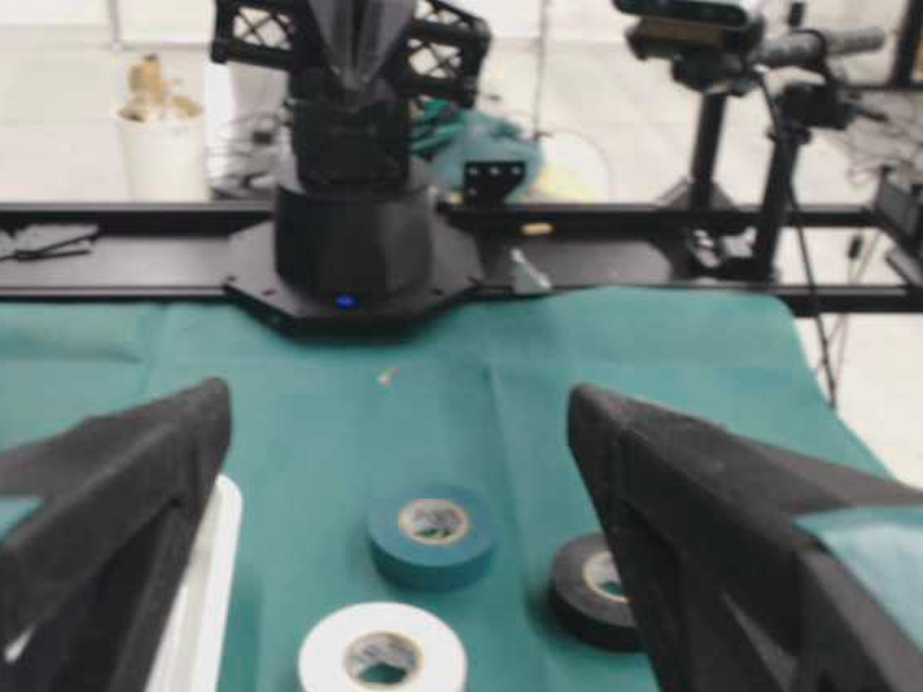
(1) I need the width of the teal roll seen at <407, 559>.
Solution: About 6.9 cm
(2) For the white roll seen at <350, 687> and the teal roll seen at <407, 559>, which is farther from the camera?
Solution: The teal roll
